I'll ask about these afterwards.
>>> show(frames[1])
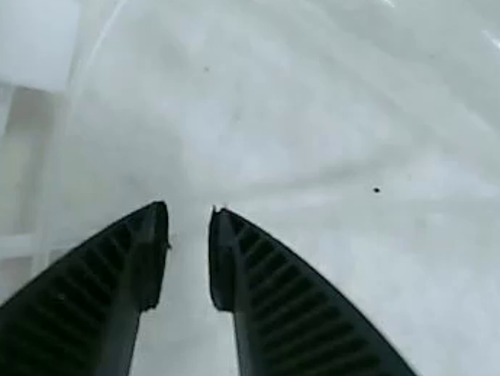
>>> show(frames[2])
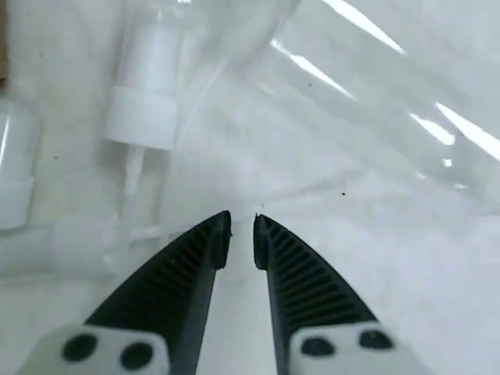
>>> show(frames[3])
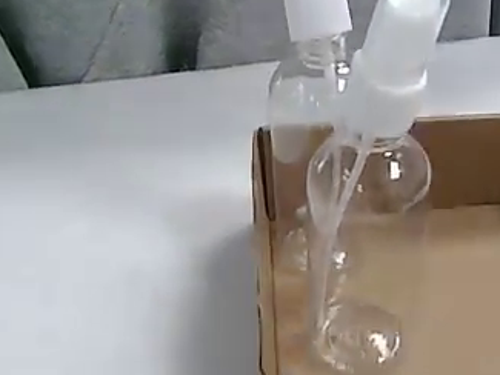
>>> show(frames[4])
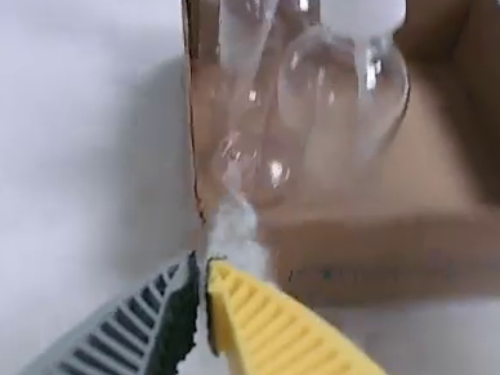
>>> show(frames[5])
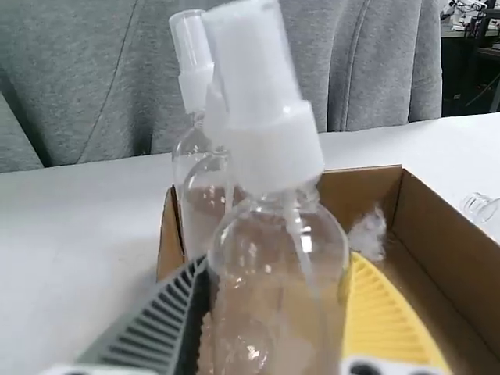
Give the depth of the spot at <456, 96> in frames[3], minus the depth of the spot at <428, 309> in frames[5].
7.1 inches
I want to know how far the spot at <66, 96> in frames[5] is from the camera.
16.8 inches
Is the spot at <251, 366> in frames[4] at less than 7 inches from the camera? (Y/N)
Y
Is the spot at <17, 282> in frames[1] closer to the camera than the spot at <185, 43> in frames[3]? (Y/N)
Y
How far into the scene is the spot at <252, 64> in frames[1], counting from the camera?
5.7 inches
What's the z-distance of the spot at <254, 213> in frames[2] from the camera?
5.9 inches
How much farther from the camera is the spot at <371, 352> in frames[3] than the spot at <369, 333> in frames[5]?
7.5 inches
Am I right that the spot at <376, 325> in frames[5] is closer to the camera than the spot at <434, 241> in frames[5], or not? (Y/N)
Y
